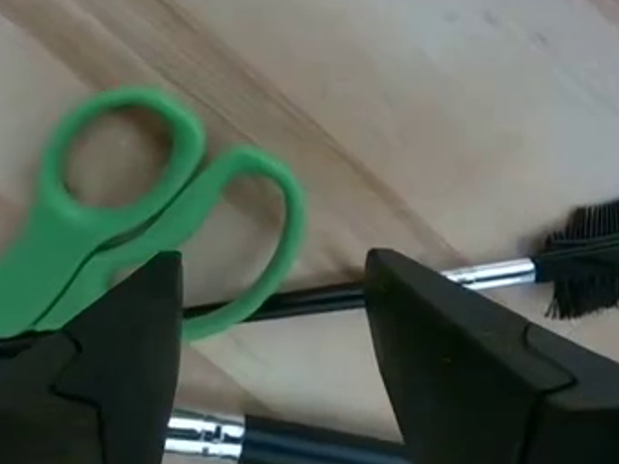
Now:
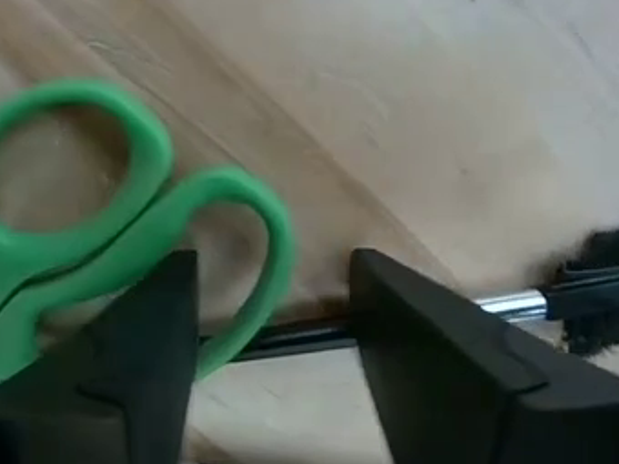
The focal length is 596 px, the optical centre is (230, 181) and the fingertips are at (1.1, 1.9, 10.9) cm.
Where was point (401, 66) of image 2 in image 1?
[399, 74]
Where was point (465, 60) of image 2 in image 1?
[452, 68]
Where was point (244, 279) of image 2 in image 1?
[266, 247]
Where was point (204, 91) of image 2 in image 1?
[237, 96]
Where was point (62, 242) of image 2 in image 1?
[123, 215]
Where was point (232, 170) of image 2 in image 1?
[257, 153]
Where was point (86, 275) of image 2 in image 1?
[142, 241]
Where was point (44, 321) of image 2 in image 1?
[113, 279]
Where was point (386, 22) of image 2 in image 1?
[384, 40]
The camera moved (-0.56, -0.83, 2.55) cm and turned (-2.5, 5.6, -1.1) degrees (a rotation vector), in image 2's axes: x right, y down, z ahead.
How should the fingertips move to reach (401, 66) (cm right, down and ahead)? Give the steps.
Same point in image 1: (399, 74)
Lens distortion: small
Without the rotation = (399, 74) rotated by (2.5, -5.6, 1.1) degrees = (341, 52)
Parallax in x = 341 - 401 = -60 px
Pixels from centre = 341 - 230 = 111 px
Depth = (focal length * move right - pixels from centre * move ahead) / parallax = (596 * (-0.56) - 111 * 2.55) / (-60) = (-333.76 - 283.05) / (-60) = -616.81 / (-60) = 10.3 cm
Right of the camera = (x - centre x) * depth / focal length = (401 - 230) * 10.3 / 596 = 3.0 cm
Down from the camera = (y - centre y) * depth / focal length = (66 - 181) * 10.3 / 596 = -2.0 cm
From the fingertips = (right, down, depth) - fingertips = (3.0, -2.0, 10.3) - (1.1, 1.9, 10.9) = (1.9, -3.9, -0.6) cm
Between the fingers? no
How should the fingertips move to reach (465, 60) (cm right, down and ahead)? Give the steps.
Same point in image 1: (452, 68)
Lens distortion: small
Without the rotation = (452, 68) rotated by (2.5, -5.6, 1.1) degrees = (392, 48)
Parallax in x = 392 - 465 = -73 px
Pixels from centre = 392 - 230 = 162 px
Depth = (focal length * move right - pixels from centre * move ahead) / parallax = (596 * (-0.56) - 162 * 2.55) / (-73) = (-333.76 - 413.1) / (-73) = -746.86 / (-73) = 10.2 cm
Right of the camera = (x - centre x) * depth / focal length = (465 - 230) * 10.2 / 596 = 4.0 cm
Down from the camera = (y - centre y) * depth / focal length = (60 - 181) * 10.2 / 596 = -2.1 cm
From the fingertips = (right, down, depth) - fingertips = (4.0, -2.1, 10.2) - (1.1, 1.9, 10.9) = (2.9, -4.0, -0.7) cm
Between the fingers? no
